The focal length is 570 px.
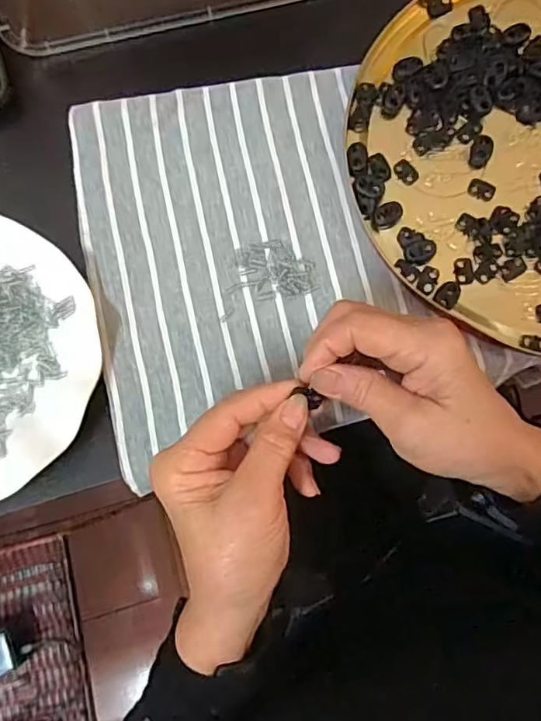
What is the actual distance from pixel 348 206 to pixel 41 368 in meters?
0.23

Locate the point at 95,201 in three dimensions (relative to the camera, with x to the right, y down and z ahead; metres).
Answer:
(-0.120, -0.112, 0.399)

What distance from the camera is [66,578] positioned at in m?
0.77

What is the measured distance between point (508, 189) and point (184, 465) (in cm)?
28.9

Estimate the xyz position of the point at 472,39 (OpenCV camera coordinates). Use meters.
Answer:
(0.149, -0.237, 0.404)

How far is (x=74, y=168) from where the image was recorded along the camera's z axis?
1.323 feet

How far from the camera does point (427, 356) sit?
0.27 m

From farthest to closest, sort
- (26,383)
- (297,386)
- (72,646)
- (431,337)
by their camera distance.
(72,646)
(26,383)
(297,386)
(431,337)

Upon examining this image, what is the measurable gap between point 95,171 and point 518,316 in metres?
0.31

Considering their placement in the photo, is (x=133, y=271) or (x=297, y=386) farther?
(x=133, y=271)

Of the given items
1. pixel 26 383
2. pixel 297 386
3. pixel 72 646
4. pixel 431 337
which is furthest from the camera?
pixel 72 646

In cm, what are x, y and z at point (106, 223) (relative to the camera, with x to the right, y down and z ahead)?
(-11.2, -9.7, 39.6)

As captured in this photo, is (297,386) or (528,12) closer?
(297,386)

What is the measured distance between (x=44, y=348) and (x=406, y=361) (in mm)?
237

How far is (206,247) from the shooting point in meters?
0.39

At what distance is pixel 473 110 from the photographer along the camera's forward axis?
0.39m

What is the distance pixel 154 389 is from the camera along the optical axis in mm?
376

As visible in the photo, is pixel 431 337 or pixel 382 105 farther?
pixel 382 105

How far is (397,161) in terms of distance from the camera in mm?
394

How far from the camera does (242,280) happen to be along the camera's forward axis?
0.39 m

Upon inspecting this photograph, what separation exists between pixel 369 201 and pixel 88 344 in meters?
0.21

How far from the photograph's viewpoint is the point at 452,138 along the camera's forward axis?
1.301 ft

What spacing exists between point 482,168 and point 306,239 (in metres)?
0.14
